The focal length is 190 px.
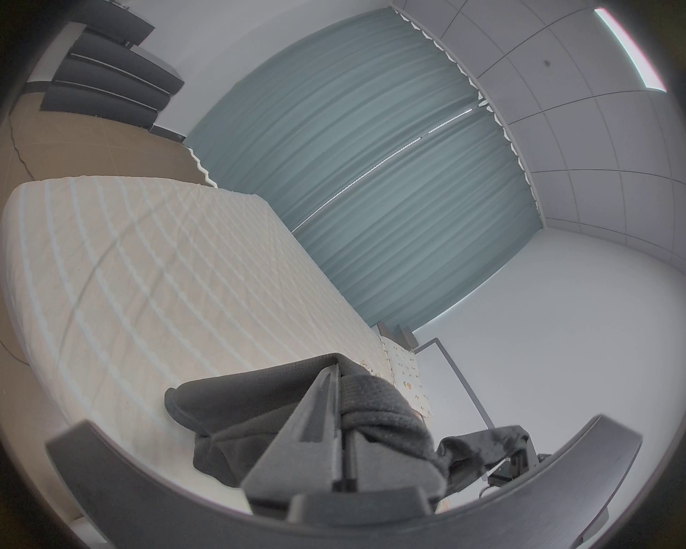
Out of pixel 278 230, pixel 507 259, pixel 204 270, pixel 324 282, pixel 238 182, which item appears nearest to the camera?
pixel 204 270

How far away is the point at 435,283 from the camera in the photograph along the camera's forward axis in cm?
186.7

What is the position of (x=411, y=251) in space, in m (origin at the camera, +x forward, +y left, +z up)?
(1.757, -0.684, 0.221)

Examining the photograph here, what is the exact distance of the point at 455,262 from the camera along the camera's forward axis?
1789 mm

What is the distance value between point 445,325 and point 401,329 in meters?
0.491

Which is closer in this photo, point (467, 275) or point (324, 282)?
point (324, 282)

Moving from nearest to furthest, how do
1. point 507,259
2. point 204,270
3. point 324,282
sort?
point 204,270 < point 324,282 < point 507,259

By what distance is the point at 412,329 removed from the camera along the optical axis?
2052mm

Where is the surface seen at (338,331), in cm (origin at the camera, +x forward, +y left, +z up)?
(101.3, 2.1, -32.0)

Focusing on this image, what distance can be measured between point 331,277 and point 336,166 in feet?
3.465

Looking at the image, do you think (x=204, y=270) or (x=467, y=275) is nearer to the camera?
(x=204, y=270)

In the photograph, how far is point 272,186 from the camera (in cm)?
157.2

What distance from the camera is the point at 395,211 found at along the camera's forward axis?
1637mm

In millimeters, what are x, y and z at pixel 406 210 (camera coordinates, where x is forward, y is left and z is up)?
(1633, -599, 594)

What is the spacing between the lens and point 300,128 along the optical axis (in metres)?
1.404

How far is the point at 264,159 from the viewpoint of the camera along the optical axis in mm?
1492

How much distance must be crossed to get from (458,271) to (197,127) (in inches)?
128.54

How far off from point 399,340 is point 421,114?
2.319 meters

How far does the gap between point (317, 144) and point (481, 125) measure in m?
1.724

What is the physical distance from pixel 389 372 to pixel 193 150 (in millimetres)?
2841

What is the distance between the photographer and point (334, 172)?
1.536 metres

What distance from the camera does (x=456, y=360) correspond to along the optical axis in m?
1.381
